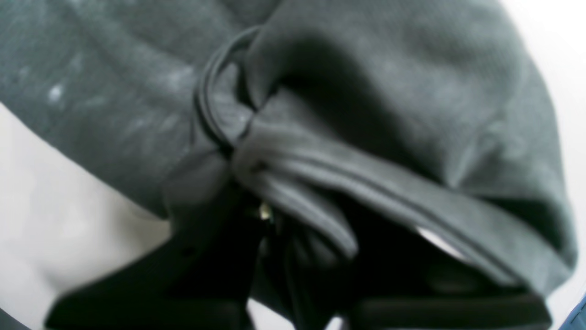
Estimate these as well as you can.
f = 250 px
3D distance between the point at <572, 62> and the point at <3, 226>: 319 millimeters
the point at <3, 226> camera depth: 124 millimeters
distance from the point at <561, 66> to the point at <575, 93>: 30 millimeters
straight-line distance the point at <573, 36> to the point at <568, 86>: 32 millimeters
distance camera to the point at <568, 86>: 148 millimeters
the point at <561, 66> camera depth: 139 millimeters
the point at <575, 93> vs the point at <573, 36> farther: The point at <575, 93>
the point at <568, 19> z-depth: 124 millimeters
